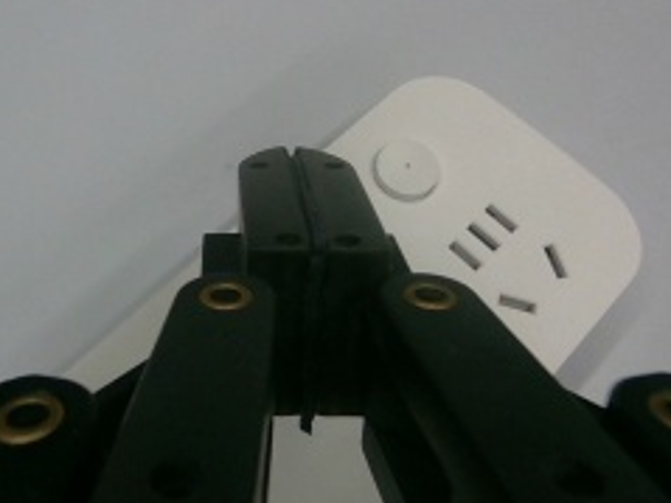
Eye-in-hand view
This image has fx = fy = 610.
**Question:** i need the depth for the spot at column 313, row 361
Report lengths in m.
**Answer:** 0.087 m

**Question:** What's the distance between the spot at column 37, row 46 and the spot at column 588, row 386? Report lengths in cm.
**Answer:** 18.5 cm

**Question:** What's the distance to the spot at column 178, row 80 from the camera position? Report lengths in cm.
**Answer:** 18.1 cm

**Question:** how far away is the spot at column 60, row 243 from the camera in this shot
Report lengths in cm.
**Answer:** 15.6 cm

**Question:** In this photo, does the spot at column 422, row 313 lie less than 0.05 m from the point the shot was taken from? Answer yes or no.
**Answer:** no

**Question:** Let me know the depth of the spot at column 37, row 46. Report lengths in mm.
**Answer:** 178 mm

